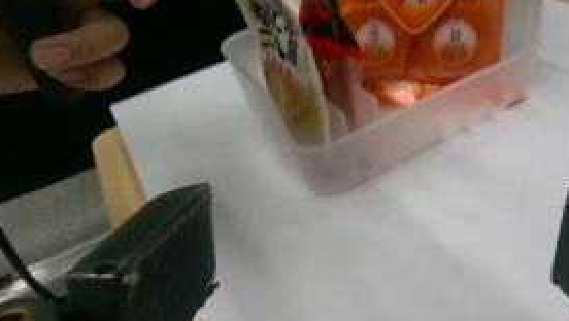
Need depth of point (x=446, y=212) from the camera.
around 0.290 metres
distance camera the cream pouch located at (x=279, y=46)
around 0.301 metres
Range to the orange multipack located at (x=425, y=7)?
around 0.367 metres
How much distance separates the camera from point (x=409, y=208)?
around 0.303 metres
